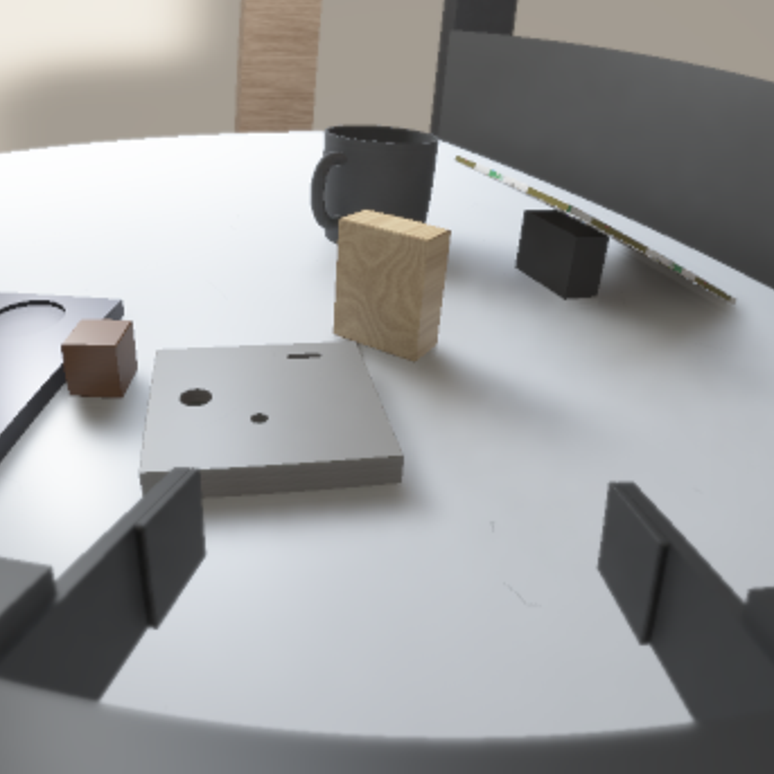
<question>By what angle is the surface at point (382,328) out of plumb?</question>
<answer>around 0°</answer>
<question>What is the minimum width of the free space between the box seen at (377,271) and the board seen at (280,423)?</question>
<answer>around 0.8 inches</answer>
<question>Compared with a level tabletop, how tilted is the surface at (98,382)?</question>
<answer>around 90°</answer>
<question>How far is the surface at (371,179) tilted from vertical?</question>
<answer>around 2°</answer>
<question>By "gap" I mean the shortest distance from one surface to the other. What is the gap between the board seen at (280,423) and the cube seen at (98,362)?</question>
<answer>around 0.4 inches</answer>
